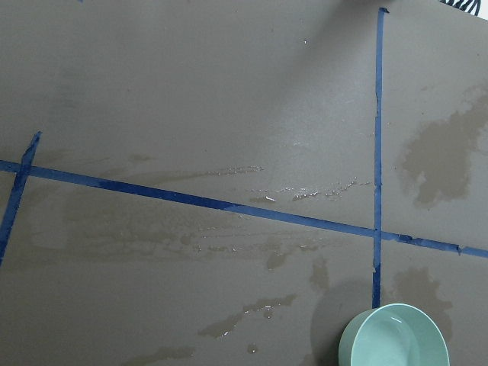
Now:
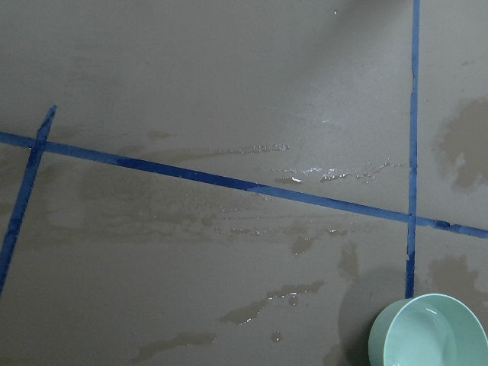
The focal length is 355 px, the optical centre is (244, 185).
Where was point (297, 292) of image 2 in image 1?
[272, 305]
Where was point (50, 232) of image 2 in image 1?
[34, 254]
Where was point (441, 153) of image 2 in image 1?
[403, 172]
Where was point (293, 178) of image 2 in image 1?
[267, 197]
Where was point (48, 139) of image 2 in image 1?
[33, 164]
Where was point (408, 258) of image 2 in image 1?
[374, 271]
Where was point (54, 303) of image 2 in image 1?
[38, 322]
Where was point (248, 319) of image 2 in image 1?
[226, 333]
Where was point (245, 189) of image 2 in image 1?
[222, 208]
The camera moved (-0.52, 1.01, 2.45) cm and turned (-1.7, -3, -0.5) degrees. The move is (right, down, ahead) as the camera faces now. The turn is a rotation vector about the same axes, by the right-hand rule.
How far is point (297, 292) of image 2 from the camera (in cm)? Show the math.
In image 1: (272, 305)
Lens distortion: small
With the camera's turn undone = (272, 305) rotated by (1.7, 3, 0.5) degrees = (289, 294)
Shift in x = 289 − 297 = -8 px, too small to triangulate
Depth ≈ 35.8 cm
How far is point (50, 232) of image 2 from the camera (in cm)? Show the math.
In image 1: (34, 254)
Lens distortion: small
With the camera's turn undone = (34, 254) rotated by (1.7, 3, 0.5) degrees = (59, 240)
Shift in x = 59 − 50 = 9 px, too small to triangulate
Depth ≈ 31.4 cm
